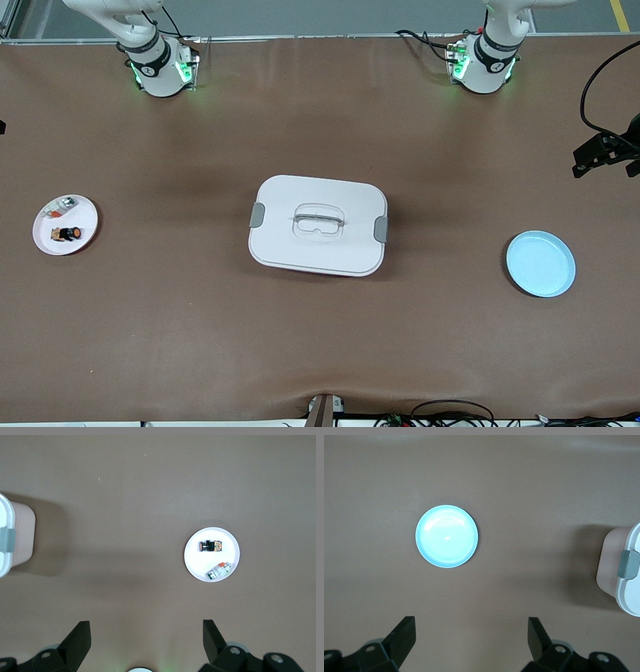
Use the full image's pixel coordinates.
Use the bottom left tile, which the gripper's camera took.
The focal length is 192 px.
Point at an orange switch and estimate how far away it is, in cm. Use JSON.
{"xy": [210, 546], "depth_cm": 62.3}
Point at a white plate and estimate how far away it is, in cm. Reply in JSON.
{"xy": [191, 566], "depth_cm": 65.1}
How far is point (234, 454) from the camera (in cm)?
60.4
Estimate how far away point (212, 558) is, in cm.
65.1
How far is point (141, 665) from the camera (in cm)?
71.7
